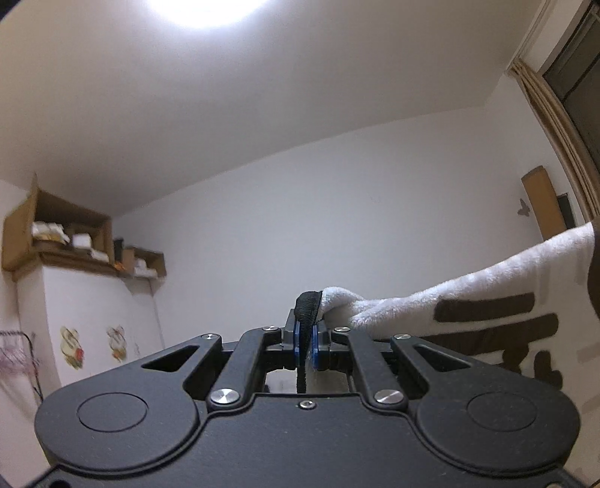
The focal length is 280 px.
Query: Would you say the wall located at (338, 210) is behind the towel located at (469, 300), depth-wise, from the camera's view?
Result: Yes.
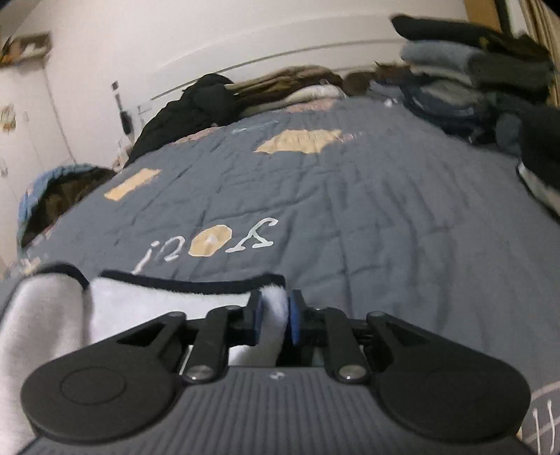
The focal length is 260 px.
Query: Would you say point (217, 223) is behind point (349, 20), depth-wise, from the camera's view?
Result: No.
